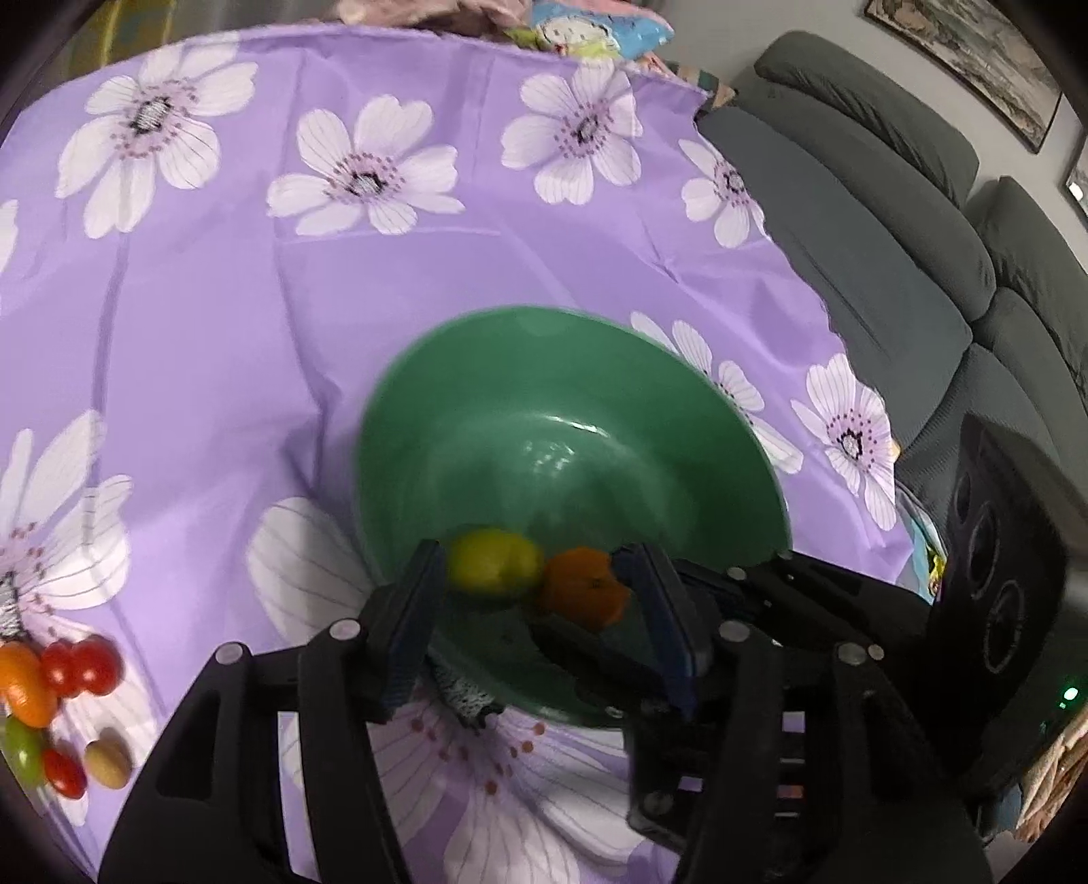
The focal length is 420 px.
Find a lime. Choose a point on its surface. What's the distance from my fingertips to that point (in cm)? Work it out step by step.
Where the fingertips would meet: pixel (544, 553), depth: about 13.1 cm
Lime: pixel (494, 562), depth: about 17.2 cm
Forward = object depth - fingertip depth = 17.2 - 13.1 = 4.1 cm
Right of the fingertips: about -2.1 cm
Down from the fingertips: about 1.5 cm
Straight-line distance = sqrt(forward^2 + right^2 + down^2) = sqrt(4.1^2 + (-2.1)^2 + 1.5^2) = 4.8 cm
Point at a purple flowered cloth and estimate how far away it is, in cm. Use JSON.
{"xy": [205, 327], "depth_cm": 20.9}
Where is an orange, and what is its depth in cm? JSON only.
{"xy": [585, 585], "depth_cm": 17.4}
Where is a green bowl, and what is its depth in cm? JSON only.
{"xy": [545, 381], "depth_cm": 23.5}
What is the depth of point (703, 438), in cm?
23.4
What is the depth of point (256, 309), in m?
0.233
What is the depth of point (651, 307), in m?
0.435
